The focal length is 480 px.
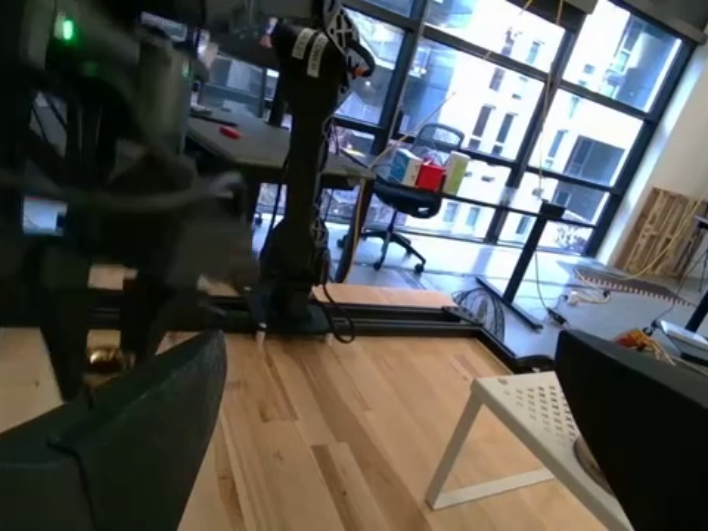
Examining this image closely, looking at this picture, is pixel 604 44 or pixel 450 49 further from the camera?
pixel 604 44

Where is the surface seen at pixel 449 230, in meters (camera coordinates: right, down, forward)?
(0.884, -0.322, 4.436)

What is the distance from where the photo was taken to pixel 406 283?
3310 mm

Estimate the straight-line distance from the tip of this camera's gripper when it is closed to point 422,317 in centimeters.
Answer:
78.3

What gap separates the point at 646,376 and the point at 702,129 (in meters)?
5.954

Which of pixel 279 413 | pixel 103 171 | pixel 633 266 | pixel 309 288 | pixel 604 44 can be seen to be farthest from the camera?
pixel 633 266

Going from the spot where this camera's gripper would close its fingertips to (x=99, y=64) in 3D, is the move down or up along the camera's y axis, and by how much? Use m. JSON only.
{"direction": "up", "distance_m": 0.110}

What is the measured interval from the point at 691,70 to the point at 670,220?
1.508 m

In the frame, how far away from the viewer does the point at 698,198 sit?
5019mm

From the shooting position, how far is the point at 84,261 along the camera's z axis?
0.806ft

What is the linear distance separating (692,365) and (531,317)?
1081mm

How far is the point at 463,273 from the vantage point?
12.562ft

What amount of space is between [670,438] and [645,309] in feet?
15.991

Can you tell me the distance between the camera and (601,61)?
4.445m

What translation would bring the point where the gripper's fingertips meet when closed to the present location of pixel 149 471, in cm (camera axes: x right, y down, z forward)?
(-4.3, 1.3, -3.6)

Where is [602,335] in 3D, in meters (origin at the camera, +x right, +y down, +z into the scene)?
(1.752, 0.494, 3.342)

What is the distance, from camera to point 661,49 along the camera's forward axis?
458.1 cm

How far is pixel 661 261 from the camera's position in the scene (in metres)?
5.252

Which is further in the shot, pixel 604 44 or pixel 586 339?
pixel 604 44

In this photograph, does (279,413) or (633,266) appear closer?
(279,413)

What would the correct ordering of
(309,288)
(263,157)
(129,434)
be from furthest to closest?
(263,157) > (309,288) > (129,434)

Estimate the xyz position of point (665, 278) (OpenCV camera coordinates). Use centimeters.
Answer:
(350.2, 14.2, 530.3)

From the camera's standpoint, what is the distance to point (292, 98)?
0.522m

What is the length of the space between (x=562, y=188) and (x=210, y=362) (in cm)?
542.8

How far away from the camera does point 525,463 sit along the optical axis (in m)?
0.590

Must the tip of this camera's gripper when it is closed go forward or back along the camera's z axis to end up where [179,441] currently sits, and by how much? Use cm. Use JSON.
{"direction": "back", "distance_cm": 2.6}

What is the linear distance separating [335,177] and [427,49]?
310.4cm
